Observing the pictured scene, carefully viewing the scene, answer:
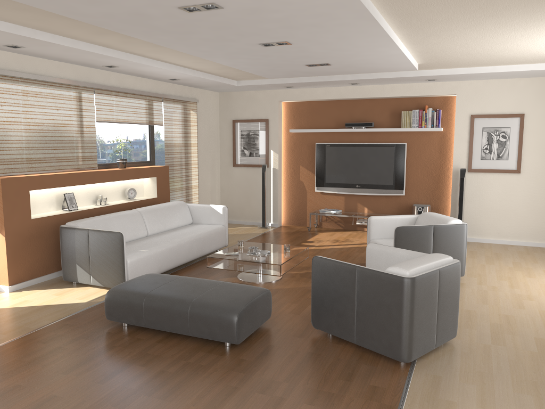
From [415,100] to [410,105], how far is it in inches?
4.2

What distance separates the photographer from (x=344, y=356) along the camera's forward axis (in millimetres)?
3490

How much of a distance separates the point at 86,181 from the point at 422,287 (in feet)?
14.3

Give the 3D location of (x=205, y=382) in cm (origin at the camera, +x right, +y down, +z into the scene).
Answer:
(-44, 117, 311)

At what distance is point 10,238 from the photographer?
4972 mm

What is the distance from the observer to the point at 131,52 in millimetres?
5451

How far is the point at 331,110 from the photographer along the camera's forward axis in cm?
842

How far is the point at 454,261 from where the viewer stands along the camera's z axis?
12.1 feet

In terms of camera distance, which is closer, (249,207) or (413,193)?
(413,193)

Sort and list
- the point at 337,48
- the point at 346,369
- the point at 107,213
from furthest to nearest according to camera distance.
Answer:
the point at 107,213 > the point at 337,48 > the point at 346,369

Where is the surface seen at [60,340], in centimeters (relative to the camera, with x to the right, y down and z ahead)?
(-169, 108, 378)

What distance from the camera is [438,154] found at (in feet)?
25.6

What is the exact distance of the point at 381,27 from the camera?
3.92 m

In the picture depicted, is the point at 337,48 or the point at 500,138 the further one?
the point at 500,138

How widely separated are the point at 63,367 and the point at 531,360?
3.36 metres

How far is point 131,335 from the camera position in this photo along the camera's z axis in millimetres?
3874

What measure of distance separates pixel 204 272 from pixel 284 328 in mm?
1951

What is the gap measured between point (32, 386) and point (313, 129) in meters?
6.51

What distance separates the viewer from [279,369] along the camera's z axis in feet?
10.8

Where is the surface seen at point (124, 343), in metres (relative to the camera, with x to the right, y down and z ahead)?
(-1.17, 1.09, 3.72)

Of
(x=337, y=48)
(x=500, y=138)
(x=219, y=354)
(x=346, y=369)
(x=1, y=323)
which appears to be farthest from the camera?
(x=500, y=138)

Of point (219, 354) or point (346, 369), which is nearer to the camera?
point (346, 369)

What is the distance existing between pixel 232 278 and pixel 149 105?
3169 mm
